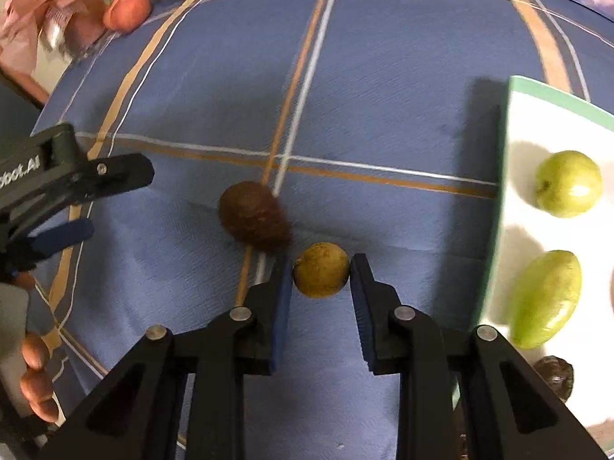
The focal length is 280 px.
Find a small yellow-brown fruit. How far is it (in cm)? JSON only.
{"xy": [320, 269], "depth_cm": 11.7}
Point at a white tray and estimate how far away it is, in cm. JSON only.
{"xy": [515, 161], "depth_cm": 13.7}
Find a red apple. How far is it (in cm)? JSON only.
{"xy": [127, 11], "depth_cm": 29.1}
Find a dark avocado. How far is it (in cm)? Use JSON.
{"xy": [254, 218], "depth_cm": 13.5}
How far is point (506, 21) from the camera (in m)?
0.17
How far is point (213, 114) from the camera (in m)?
0.20
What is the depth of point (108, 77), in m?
0.28
